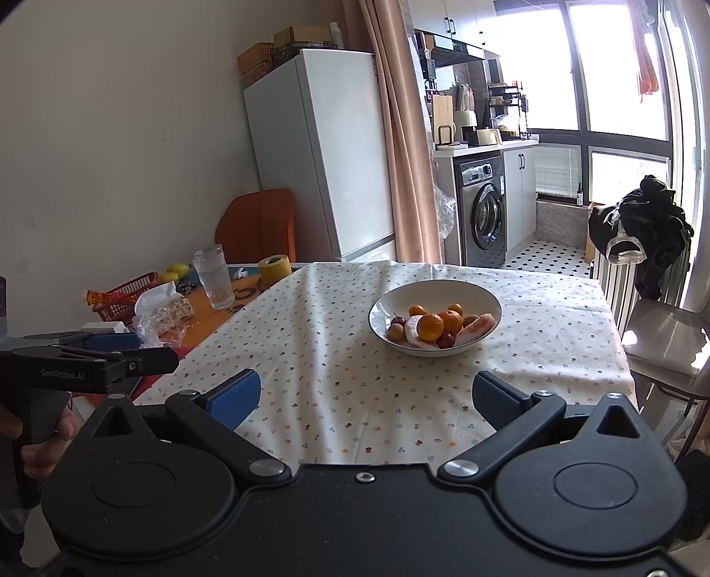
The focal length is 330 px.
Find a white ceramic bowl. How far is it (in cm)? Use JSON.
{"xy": [444, 291], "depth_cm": 57.2}
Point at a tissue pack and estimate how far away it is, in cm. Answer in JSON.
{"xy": [164, 306], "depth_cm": 65.1}
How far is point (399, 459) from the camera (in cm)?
31.6
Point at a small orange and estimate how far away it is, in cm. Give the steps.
Location: (429, 327)
Edges: (430, 314), (430, 342)
Size in pixels = 342 - 314 = 28 px
Physical size ≈ 3.9 cm
Distance = focal length * physical size / size in pixels = 330 * 3.9 / 28 = 46.0 cm
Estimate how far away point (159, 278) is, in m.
0.87
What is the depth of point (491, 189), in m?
1.98
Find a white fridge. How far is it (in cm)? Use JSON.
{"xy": [329, 151], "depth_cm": 117.3}
